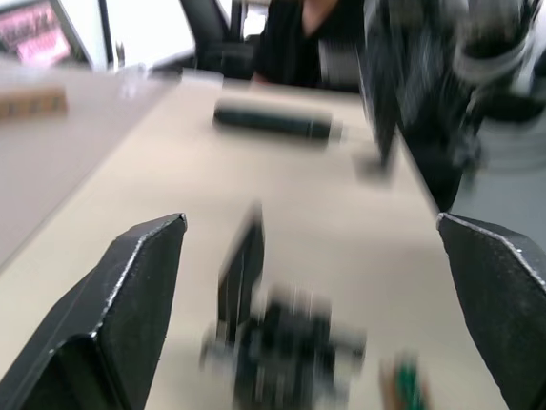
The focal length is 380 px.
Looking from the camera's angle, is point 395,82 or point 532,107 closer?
point 395,82

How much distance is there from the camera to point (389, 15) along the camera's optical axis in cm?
21.8

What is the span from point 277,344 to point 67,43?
1159 millimetres

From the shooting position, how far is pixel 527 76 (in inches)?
12.62

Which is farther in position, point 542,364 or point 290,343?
point 290,343

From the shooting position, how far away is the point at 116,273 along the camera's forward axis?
0.068 m

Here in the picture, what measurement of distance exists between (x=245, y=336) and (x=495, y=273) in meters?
0.146

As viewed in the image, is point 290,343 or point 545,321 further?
point 290,343

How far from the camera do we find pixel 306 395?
0.580 ft

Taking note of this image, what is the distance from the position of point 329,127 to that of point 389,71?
33.1cm

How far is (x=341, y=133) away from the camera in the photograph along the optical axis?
577mm

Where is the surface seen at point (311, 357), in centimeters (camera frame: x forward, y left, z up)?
(19.1, -1.9, -7.7)

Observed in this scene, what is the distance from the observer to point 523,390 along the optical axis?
0.067 metres

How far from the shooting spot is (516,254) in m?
0.069

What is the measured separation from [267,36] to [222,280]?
33.69 inches

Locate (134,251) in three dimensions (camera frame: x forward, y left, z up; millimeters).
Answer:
(72, 26, -9)

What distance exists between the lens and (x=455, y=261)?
91mm
